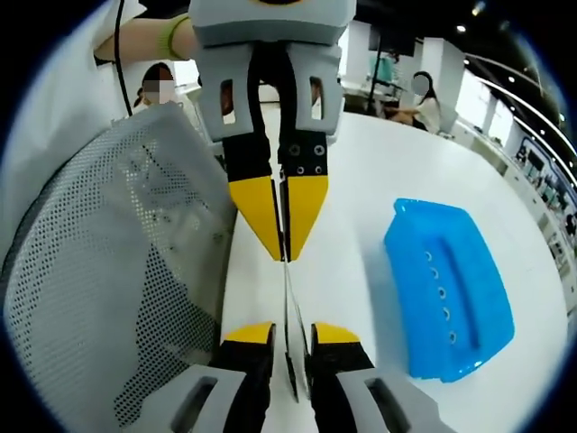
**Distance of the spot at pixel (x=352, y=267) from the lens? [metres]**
0.174 metres

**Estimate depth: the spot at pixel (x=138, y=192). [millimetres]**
123 millimetres

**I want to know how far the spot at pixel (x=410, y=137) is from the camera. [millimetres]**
466 millimetres

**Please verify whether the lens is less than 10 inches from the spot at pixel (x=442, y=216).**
Yes

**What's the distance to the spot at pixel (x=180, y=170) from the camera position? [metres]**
0.165 metres

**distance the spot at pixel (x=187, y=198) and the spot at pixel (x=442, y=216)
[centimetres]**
28.0 centimetres

